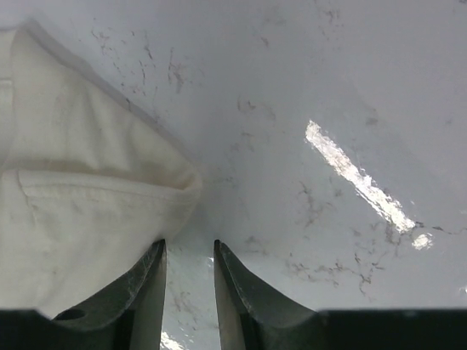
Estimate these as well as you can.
[request] gripper to the cloth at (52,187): go left or go right?
[reply] left
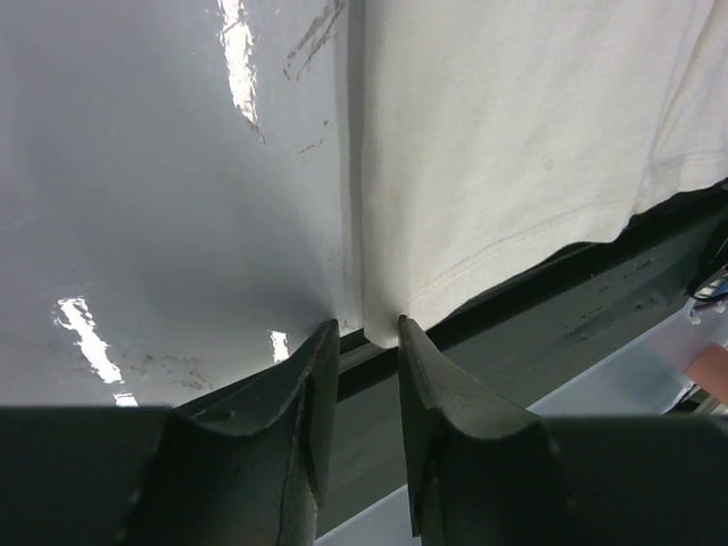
[request] gripper to the cloth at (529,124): go left or go right?
[reply] right
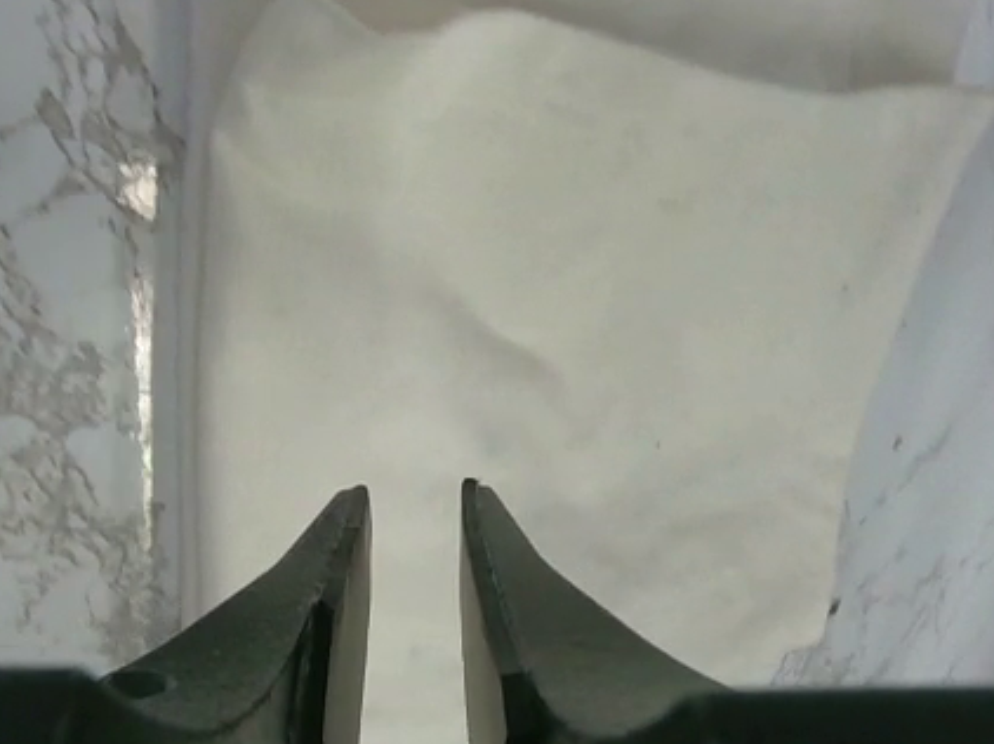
[request] gripper to the cloth at (561,264): go left or go right?
[reply] right
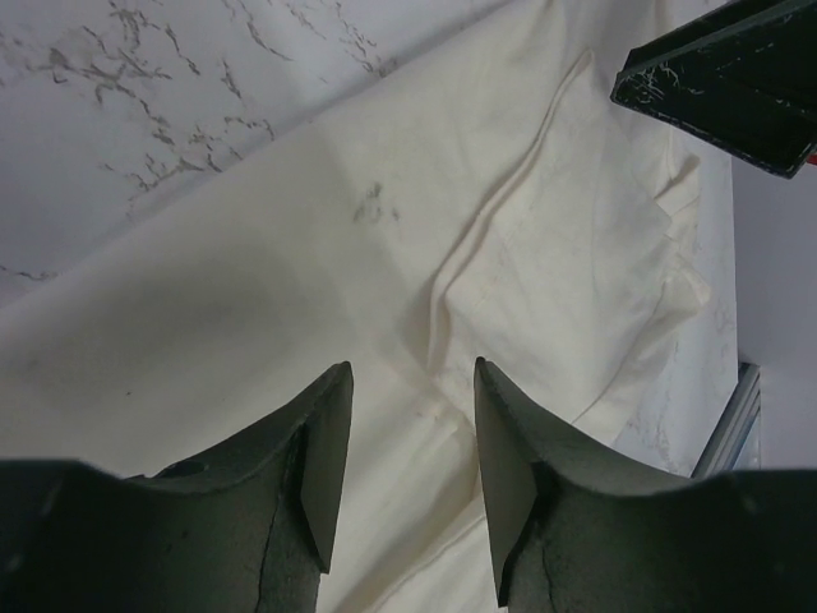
[request] gripper to the cloth at (352,243): go left or go right?
[reply] left
